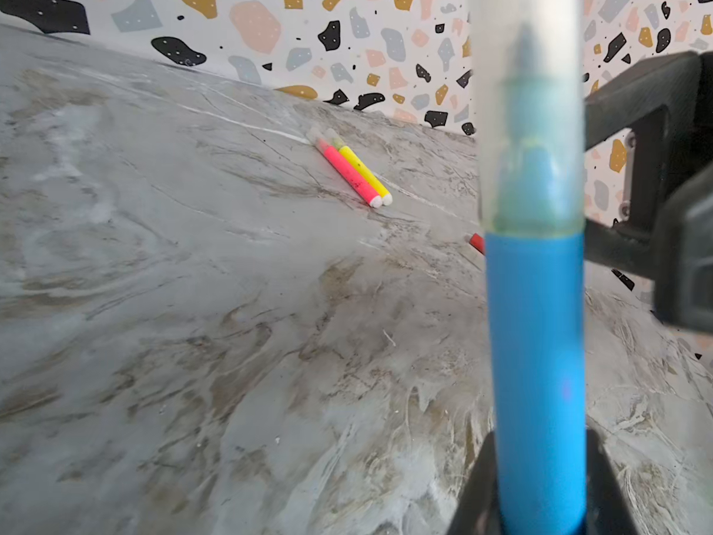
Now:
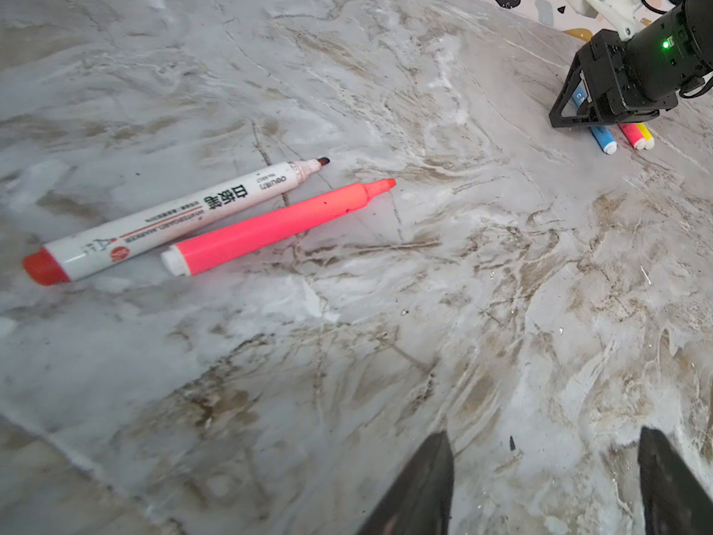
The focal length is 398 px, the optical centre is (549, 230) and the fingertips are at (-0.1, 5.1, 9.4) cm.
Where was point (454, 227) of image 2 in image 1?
[88, 365]
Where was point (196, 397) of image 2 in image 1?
out of view
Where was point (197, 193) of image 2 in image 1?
out of view
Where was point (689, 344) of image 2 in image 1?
[441, 392]
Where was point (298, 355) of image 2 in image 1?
out of view
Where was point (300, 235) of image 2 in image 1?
out of view
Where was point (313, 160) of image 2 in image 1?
out of view
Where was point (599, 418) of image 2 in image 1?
[335, 520]
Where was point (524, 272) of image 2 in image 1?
[218, 388]
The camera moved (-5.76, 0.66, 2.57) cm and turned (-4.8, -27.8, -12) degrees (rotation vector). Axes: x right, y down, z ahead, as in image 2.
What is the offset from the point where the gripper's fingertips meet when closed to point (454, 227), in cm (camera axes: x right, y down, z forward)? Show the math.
Match in image 1: (88, 365)
Lens distortion: small
With the camera's turn undone = (88, 365) rotated by (4.8, 27.8, 12) degrees = (387, 243)
Disparity in x = 387 - 454 = -67 px
Pixels from centre = 387 - 549 = -162 px
Depth = (focal length * move right - pixels from centre * move ahead) / disparity = (398 * (-5.76) - (-162) * 2.57) / (-67) = (-2292.48 - (-416.34)) / (-67) = -1876.14 / (-67) = 28.0 cm
Right of the camera = (x - centre x) * depth / focal length = (454 - 549) * 28.0 / 398 = -6.7 cm
Down from the camera = (y - centre y) * depth / focal length = (227 - 230) * 28.0 / 398 = -0.2 cm
Offset = (right, down, depth) - fingertips = (-6.7, -0.2, 28.0) - (-0.1, 5.1, 9.4) = (-6.6, -5.3, 18.6) cm
Would closing now pinch that exact spot? no
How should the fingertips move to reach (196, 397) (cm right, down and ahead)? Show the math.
Match in image 1: out of view, so can't triangulate
Estimated depth ~ 16.7 cm
Right of the camera ~ -14.9 cm
Down from the camera ~ 6.5 cm
Offset = (right, down, depth) - fingertips = (-14.9, 6.5, 16.7) - (-0.1, 5.1, 9.4) = (-14.8, 1.4, 7.3) cm
Would closing now pinch that exact spot? no
